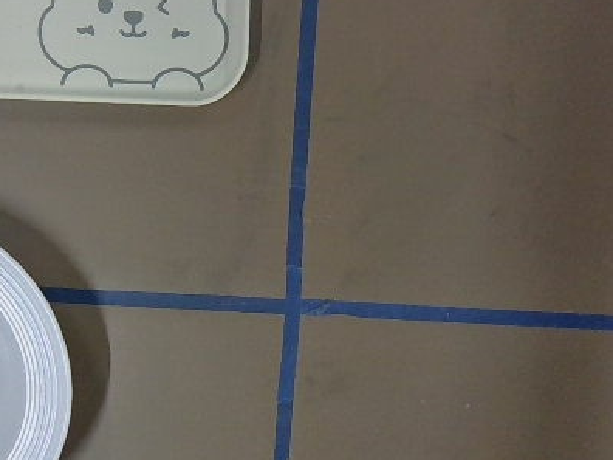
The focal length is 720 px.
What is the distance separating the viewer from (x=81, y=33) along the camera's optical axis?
1.425 feet

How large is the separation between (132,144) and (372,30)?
0.166 metres

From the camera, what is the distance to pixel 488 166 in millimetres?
464

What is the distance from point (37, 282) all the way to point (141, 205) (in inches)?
3.28

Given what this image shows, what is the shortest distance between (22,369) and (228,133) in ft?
0.638

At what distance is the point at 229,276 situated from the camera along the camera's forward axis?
0.456 metres

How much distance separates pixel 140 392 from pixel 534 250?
27.1 cm

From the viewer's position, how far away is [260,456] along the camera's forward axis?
1.532 ft

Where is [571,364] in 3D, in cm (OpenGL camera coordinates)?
(17.3, -8.8, -47.9)

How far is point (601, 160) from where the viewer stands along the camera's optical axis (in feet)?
1.540

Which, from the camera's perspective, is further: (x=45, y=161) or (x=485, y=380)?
(x=485, y=380)

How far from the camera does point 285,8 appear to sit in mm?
445

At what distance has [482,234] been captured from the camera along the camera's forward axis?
0.467 m

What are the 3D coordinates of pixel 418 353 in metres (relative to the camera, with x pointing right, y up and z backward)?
(0.073, -0.081, -0.470)

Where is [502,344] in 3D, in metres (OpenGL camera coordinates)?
(0.127, -0.075, -0.474)

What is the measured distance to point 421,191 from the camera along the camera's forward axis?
462 millimetres

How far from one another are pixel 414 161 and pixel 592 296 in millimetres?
146

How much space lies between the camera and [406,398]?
472mm

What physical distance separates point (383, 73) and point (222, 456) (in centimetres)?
26.7
